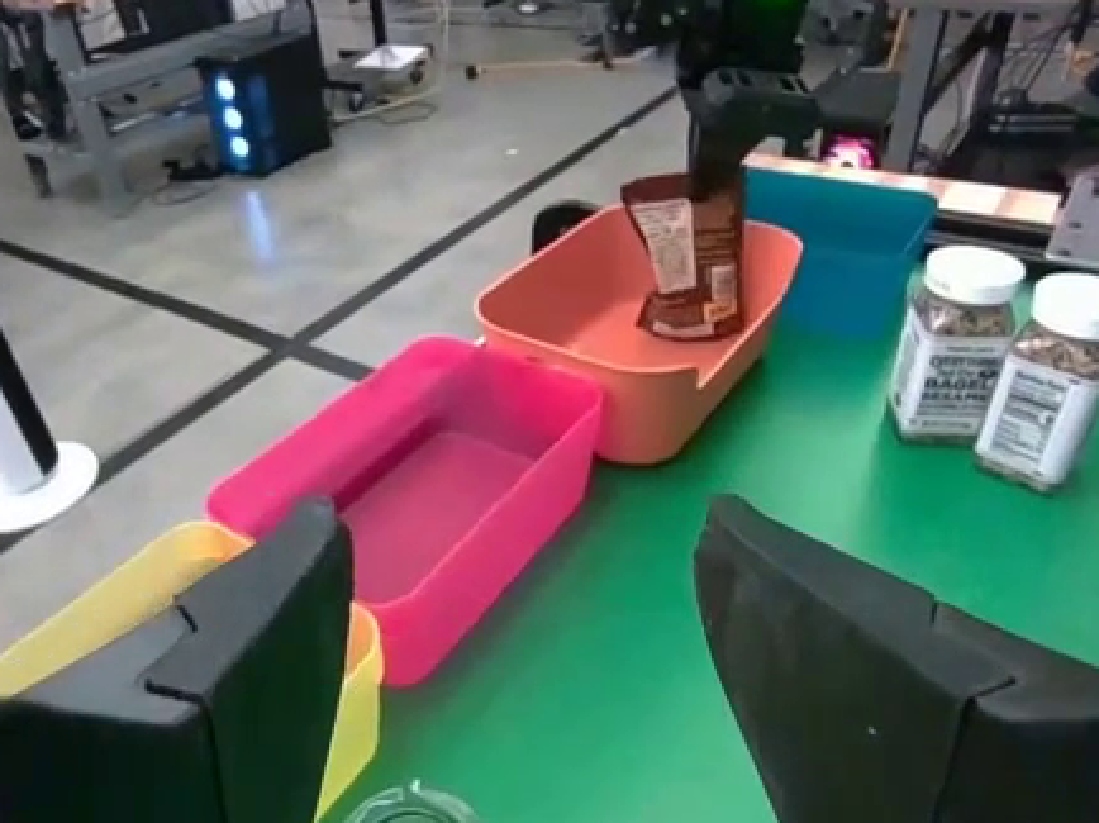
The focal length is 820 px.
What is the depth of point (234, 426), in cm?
205.6
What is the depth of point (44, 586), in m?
1.650
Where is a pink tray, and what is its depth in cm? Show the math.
Location: (446, 452)
Edge pixels: (346, 395), (523, 565)
Size in the image = √((523 − 346)² + (565 − 395)²) = 245 px
Actual size ≈ 13.9 cm
Distance = focal length × actual size ÷ size in the image = 820 × 13.9 ÷ 245 = 46.5 cm
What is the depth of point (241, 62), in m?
3.305
